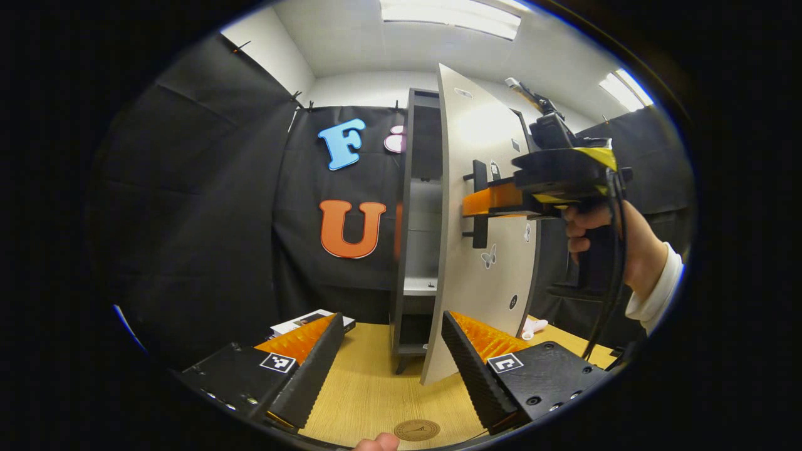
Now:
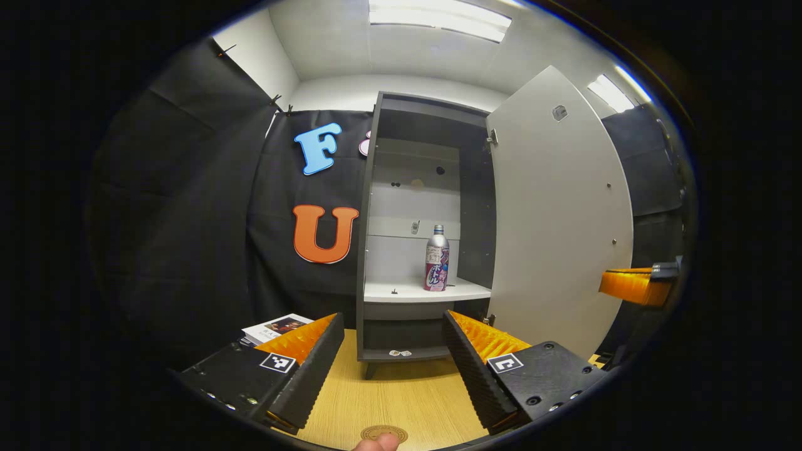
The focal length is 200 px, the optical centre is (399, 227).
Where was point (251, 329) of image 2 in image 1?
[280, 327]
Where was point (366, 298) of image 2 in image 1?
[405, 292]
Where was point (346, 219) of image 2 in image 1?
[374, 214]
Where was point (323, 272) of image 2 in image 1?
[351, 267]
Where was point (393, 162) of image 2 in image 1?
[426, 158]
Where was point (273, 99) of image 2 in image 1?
[293, 95]
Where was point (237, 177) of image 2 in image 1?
[261, 173]
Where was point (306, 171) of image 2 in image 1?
[331, 167]
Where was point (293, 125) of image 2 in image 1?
[315, 121]
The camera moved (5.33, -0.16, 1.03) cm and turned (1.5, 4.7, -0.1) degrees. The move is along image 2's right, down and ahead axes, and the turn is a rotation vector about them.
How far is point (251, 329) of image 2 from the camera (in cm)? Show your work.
Match in image 1: (280, 327)
Lens distortion: too large to triangulate
Depth ~ 40.6 cm
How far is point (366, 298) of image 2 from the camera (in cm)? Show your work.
Match in image 1: (405, 292)
Lens distortion: too large to triangulate
Depth ~ 40.7 cm
